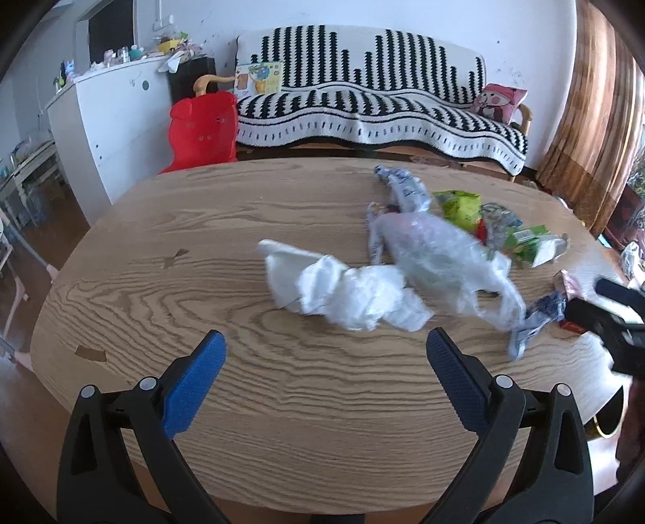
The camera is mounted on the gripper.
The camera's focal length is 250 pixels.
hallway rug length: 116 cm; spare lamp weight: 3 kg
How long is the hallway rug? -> The hallway rug is 116 cm long.
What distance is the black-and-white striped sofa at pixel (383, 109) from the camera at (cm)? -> 85.9 cm.
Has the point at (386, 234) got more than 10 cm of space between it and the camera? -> Yes.
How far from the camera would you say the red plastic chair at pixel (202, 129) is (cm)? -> 84.0 cm.
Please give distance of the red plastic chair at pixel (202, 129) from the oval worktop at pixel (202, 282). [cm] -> 89.9 cm.
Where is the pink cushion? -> On the right end of the sofa
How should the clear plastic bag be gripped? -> Pinch a bunched-up fold firmly
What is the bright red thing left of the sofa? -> It looks like a small red chair.
